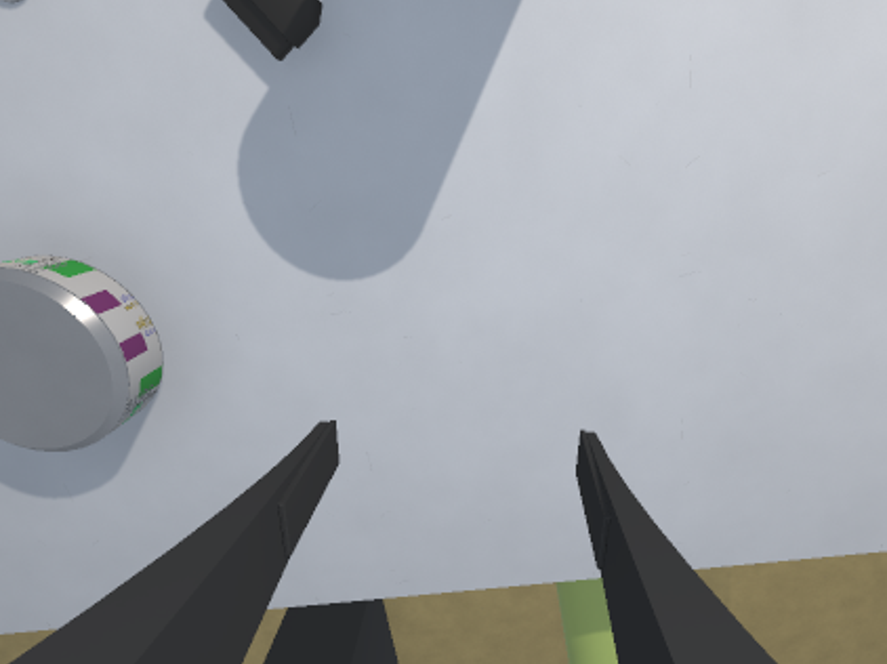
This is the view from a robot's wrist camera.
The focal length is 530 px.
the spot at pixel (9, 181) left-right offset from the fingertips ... Left by 201 millimetres.
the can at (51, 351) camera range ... 221 millimetres.
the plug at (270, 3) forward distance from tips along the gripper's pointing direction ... 95 millimetres.
